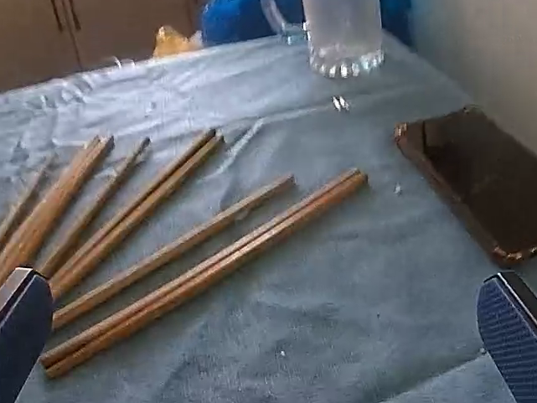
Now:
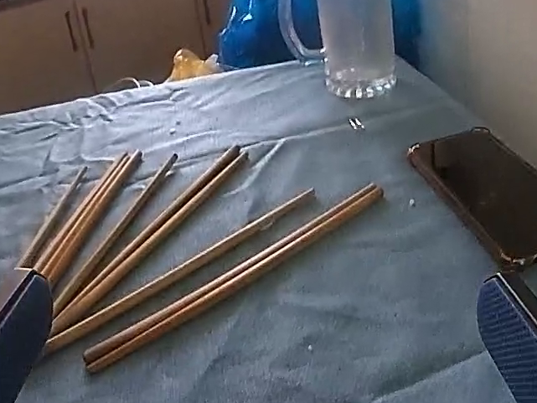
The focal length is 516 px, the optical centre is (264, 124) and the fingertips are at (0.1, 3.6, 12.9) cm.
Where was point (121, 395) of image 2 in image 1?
out of view
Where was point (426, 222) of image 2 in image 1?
[414, 211]
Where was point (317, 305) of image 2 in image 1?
[293, 305]
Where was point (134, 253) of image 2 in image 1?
[100, 246]
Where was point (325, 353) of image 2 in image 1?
[299, 360]
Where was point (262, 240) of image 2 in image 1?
[235, 231]
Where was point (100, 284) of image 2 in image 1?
[63, 280]
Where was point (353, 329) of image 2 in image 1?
[332, 332]
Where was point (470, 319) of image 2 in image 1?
[465, 319]
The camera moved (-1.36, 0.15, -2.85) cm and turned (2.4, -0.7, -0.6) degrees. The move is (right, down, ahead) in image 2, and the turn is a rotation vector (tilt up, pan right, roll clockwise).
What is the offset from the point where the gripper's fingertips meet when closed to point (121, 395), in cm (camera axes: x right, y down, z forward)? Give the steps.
Same point in image 1: out of view, so can't triangulate
Depth by eye ≈ 23.5 cm
Right of the camera ≈ -7.5 cm
Down from the camera ≈ 14.2 cm
From the fingertips = (right, down, depth) − fingertips = (-7.5, 14.2, 23.5) − (0.1, 3.6, 12.9) = (-7.6, 10.6, 10.6) cm
Is that point where the fingertips would close? no
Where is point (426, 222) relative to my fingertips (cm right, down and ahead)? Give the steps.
Same point in image 1: (414, 211)
Lens distortion: too large to triangulate
Depth by eye ≈ 33.9 cm
Right of the camera ≈ 11.2 cm
Down from the camera ≈ 6.8 cm
From the fingertips = (right, down, depth) − fingertips = (11.2, 6.8, 33.9) − (0.1, 3.6, 12.9) = (11.1, 3.2, 21.0) cm
Is that point where the fingertips would close? no
